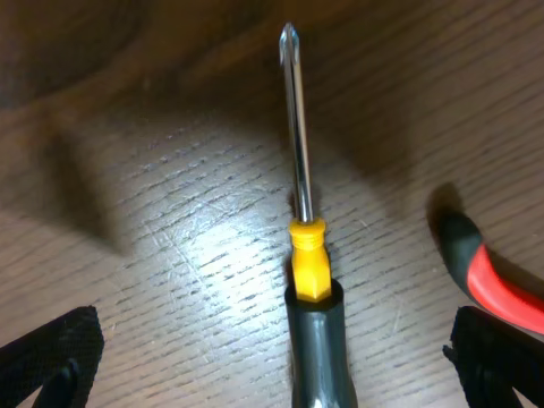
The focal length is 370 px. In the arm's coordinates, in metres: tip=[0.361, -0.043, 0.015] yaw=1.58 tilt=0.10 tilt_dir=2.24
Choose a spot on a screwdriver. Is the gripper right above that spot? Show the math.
Screwdriver: pixel (323, 389)
Going straight down, the gripper lands at: (266, 278)
Offset right in the picture ≈ 0.017 m
Offset up in the picture ≈ -0.029 m
Picture right, in the arm's axes = (cos(yaw), sin(yaw)) = (cos(1.58), sin(1.58)) = (-0.009, 1.000)
Picture up, in the arm's axes = (-sin(yaw), cos(yaw)) = (-1.000, -0.009)
Move = offset right × picture right + offset up × picture up = 0.017 × (-0.009, 1.000) + (-0.029) × (-1.000, -0.009) = (0.029, 0.017) m
Target = tip + move = (0.361, -0.043) + (0.029, 0.017) = (0.390, -0.026) m
Length of the move = √(0.029² + 0.017²) = 0.034 m
Lined up (within 0.02 m)? 0.034 ≥ 0.02, so no
